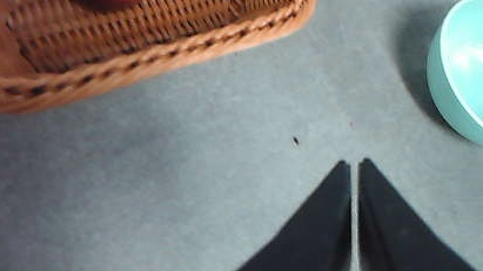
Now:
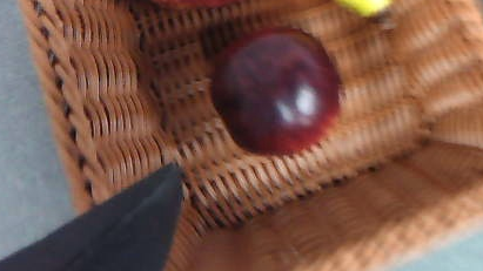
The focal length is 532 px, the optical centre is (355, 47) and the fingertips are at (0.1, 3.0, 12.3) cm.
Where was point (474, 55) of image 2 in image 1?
out of view
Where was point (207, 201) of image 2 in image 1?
[35, 52]
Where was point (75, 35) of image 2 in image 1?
out of view
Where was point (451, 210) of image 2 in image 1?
[250, 28]
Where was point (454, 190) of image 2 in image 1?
[253, 18]
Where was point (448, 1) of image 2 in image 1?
out of view
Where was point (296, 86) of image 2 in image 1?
out of view
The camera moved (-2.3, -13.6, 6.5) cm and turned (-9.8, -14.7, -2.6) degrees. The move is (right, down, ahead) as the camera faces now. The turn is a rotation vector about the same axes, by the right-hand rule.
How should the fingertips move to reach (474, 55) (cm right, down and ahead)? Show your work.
In image 1: out of view, so can't triangulate
Depth ≈ 26.2 cm
Right of the camera = (x − centre x) × depth / focal length = (474 − 355) × 26.2 / 532 = 5.9 cm
Down from the camera = (y − centre y) × depth / focal length = (55 − 47) × 26.2 / 532 = 0.4 cm
Offset = (right, down, depth) − fingertips = (5.9, 0.4, 26.2) − (0.1, 3.0, 12.3) = (5.8, -2.6, 13.9) cm
Would closing now pinch that exact spot? no
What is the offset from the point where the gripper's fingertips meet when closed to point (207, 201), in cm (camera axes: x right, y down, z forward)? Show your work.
In image 1: (35, 52)
Lens distortion: small
Corrected for the turn = (35, 52) rotated by (9.8, 14.7, 2.6) degrees = (198, -46)
Disparity in y = -46 − 201 = -247 px
Pixels from centre = -46 − 47 = -93 px
Depth = (focal length × move down − pixels from centre × move ahead) / disparity = (532 × (-13.6) − (-93) × 6.5) / (-247) = (-7235.2 − (-604.5)) / (-247) = -6630.7 / (-247) = 26.8 cm
Right of the camera = (x − centre x) × depth / focal length = (207 − 355) × 26.8 / 532 = -7.5 cm
Down from the camera = (y − centre y) × depth / focal length = (201 − 47) × 26.8 / 532 = 7.8 cm
Offset = (right, down, depth) − fingertips = (-7.5, 7.8, 26.8) − (0.1, 3.0, 12.3) = (-7.6, 4.8, 14.5) cm
Would closing now pinch that exact spot? no
